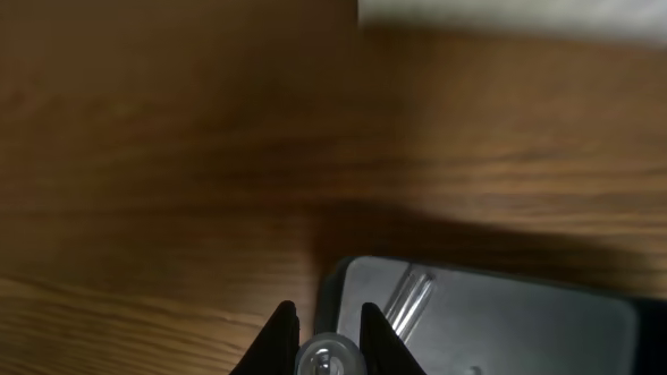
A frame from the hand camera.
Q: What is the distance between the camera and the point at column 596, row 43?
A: 219 millimeters
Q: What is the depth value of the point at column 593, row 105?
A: 217 millimeters
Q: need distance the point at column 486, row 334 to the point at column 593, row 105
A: 149 millimeters
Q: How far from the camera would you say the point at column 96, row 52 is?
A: 241 millimeters
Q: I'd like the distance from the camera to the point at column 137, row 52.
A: 239 millimeters
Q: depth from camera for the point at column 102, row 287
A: 233 millimeters
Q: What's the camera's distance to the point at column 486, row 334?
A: 213 millimeters
